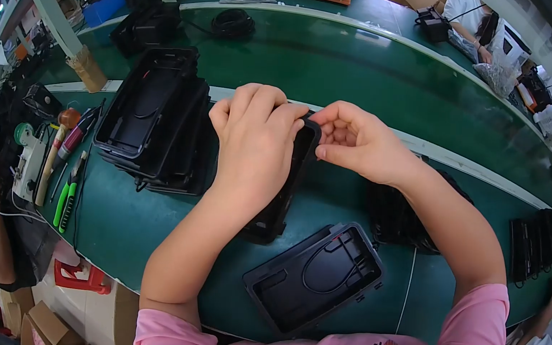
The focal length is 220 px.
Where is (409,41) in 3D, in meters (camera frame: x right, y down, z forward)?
(0.452, -0.455, 0.555)

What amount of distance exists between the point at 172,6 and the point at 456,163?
90.6 cm

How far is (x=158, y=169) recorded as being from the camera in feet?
0.82

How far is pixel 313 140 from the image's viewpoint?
0.812 feet

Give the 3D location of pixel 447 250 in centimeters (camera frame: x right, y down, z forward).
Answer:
(23.0, 10.3, 21.4)

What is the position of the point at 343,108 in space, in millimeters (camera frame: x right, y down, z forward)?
(73, -70, 226)

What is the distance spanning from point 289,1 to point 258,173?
2.422 feet

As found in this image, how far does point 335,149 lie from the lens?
23.0cm

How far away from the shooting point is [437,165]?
1.253 feet

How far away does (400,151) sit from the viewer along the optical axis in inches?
8.14

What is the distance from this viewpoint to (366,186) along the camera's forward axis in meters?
0.34

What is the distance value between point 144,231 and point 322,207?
33.1 centimetres

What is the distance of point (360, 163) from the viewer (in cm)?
21.3

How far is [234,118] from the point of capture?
0.20 m

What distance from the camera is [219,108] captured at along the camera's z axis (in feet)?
0.68
